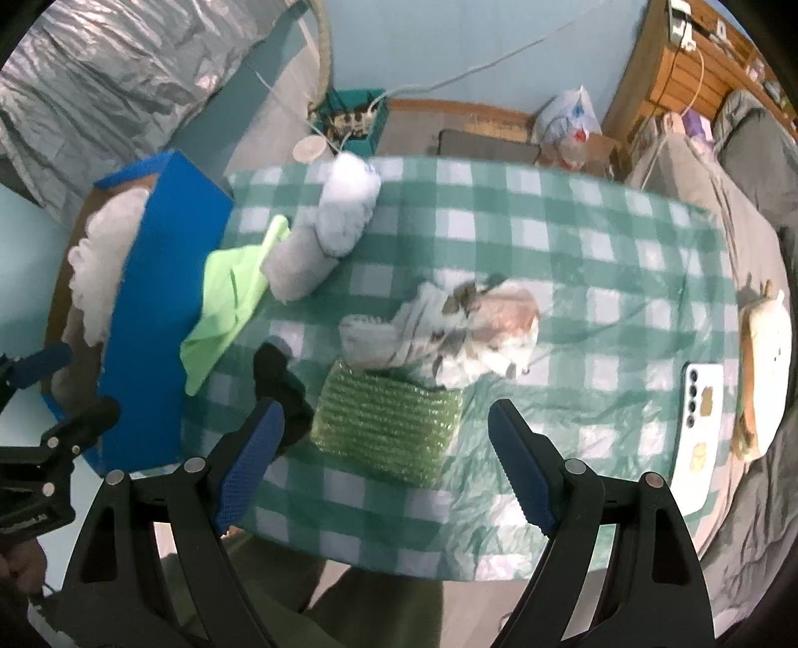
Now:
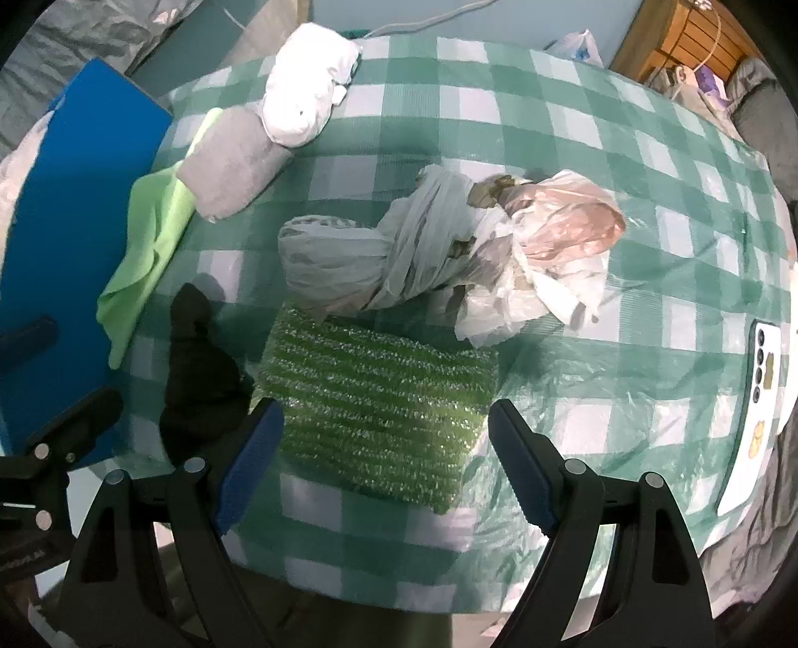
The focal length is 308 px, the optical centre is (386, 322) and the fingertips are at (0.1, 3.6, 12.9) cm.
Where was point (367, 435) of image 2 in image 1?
[384, 438]
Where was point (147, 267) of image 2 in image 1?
[230, 326]
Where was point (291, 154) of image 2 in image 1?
[337, 262]
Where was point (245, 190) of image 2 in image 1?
[308, 285]
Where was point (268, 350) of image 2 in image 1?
[325, 388]
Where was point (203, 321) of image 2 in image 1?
[281, 369]
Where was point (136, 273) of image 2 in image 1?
[220, 328]
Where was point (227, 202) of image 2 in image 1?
[296, 292]
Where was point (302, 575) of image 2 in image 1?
[332, 547]
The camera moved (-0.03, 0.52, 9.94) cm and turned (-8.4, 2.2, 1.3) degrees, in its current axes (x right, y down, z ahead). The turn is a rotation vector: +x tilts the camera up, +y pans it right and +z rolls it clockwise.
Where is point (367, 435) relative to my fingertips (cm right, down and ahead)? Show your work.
Same point in image 1: (384, 438)
Lens distortion: too large to triangulate
Estimated depth ≈ 12.5 cm
Right of the camera ≈ -0.8 cm
Down from the camera ≈ 4.8 cm
Offset = (right, down, depth) - fingertips = (-0.8, 4.8, 12.5) - (0.1, 3.6, 12.9) = (-0.9, 1.2, -0.4) cm
Between the fingers? maybe
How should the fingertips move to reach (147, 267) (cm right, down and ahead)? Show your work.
Same point in image 1: (230, 326)
Lens distortion: too large to triangulate
Estimated depth ≈ 15.4 cm
Right of the camera ≈ -15.5 cm
Down from the camera ≈ -3.5 cm
Offset = (right, down, depth) - fingertips = (-15.5, -3.5, 15.4) - (0.1, 3.6, 12.9) = (-15.6, -7.1, 2.5) cm
Between the fingers? no
